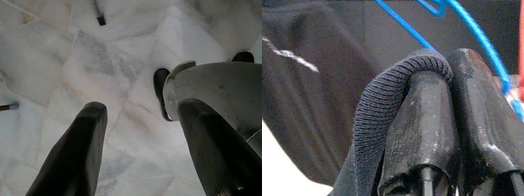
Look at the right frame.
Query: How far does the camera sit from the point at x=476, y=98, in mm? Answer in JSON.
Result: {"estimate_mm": 66}
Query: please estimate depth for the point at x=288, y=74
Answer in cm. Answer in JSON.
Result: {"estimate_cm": 35.2}
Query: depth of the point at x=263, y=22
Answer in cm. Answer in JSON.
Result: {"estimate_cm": 28.6}
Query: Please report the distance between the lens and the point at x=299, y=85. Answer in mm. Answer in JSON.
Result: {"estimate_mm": 349}
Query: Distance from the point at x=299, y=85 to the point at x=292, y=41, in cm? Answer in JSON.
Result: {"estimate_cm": 8.1}
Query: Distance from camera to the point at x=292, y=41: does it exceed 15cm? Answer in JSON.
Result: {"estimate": true}
